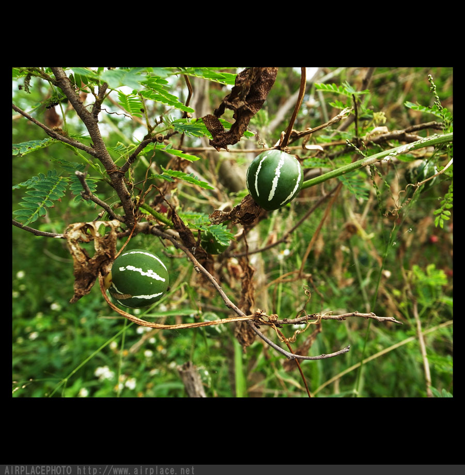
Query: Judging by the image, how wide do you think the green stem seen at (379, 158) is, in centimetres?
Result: 0.7 cm
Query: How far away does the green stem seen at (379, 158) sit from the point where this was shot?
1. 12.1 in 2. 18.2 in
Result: 2
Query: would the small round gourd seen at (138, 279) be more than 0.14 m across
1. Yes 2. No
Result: 2
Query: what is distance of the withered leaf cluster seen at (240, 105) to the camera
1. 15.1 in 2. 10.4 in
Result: 1
